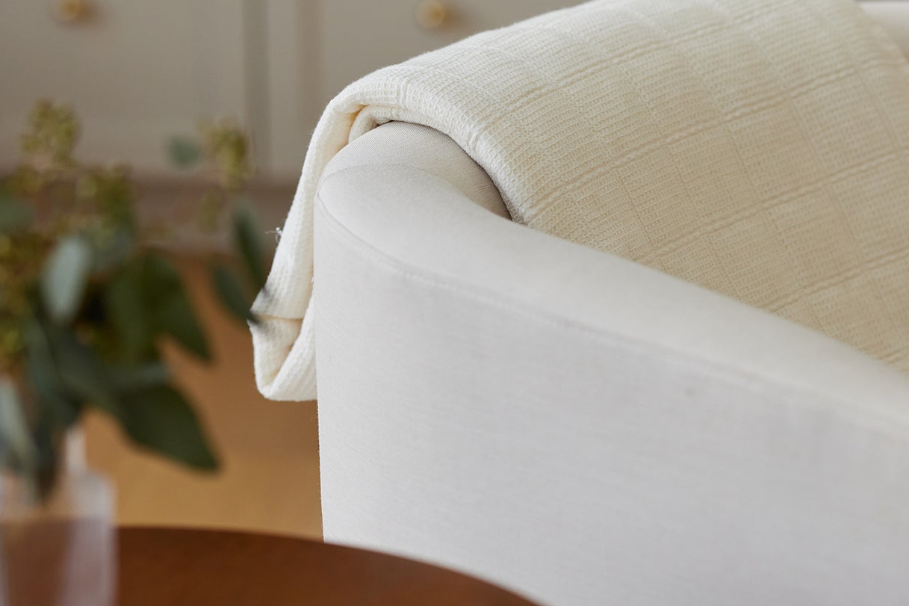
<question>the depth at the green eucalyptus leaf at (172, 306)? Round it.</question>
<answer>around 1.8 meters</answer>
<question>So how far is the green eucalyptus leaf at (172, 306) from the cream waffle blanket at (720, 184)? Round it.</question>
<answer>around 0.7 meters</answer>
